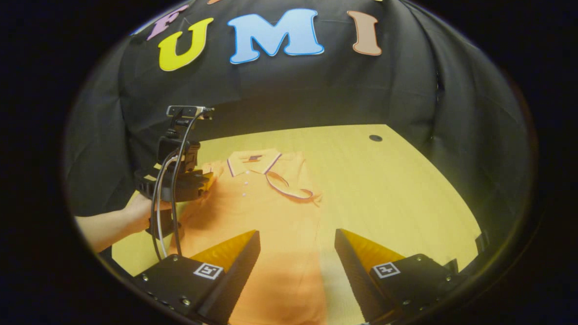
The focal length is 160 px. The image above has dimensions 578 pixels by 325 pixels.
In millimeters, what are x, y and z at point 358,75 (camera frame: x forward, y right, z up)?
(497, 276, 407)

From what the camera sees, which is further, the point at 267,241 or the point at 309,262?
the point at 267,241

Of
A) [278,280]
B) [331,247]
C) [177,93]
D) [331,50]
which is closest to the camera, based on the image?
[278,280]

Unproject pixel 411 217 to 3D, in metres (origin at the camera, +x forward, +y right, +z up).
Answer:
(0.255, 0.278, -0.140)

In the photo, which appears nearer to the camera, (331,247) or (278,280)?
(278,280)

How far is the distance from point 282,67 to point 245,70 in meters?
0.14

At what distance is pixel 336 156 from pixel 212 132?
54.8 cm

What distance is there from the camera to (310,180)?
1.279 ft

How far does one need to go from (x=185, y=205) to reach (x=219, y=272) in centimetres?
37.5

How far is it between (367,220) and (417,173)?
0.26 metres

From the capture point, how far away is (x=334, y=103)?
22.97 inches

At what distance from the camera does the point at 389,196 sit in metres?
0.32

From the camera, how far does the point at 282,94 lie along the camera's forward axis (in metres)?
0.56

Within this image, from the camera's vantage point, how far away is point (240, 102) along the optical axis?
0.57 meters

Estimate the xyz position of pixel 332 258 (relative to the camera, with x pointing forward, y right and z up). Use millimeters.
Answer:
(222, 76, -196)

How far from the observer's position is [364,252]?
89 mm

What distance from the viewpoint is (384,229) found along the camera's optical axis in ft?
0.82

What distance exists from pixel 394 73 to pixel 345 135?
41.9 centimetres

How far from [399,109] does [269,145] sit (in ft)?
2.02

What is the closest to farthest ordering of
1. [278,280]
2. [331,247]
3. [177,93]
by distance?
[278,280] → [331,247] → [177,93]

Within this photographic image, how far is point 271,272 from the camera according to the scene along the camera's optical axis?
0.21 m

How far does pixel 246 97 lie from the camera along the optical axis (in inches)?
21.96

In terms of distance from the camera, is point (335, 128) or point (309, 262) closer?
point (309, 262)
